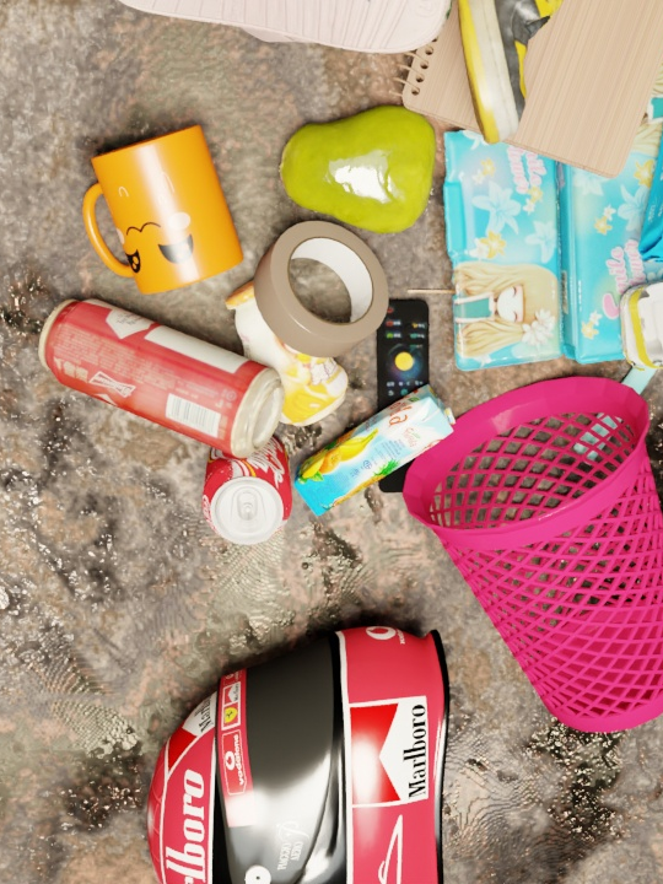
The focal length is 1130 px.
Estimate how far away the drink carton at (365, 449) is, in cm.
84.6
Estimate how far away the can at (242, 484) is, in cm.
83.2
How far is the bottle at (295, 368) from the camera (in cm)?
82.7
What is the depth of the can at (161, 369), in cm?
79.5
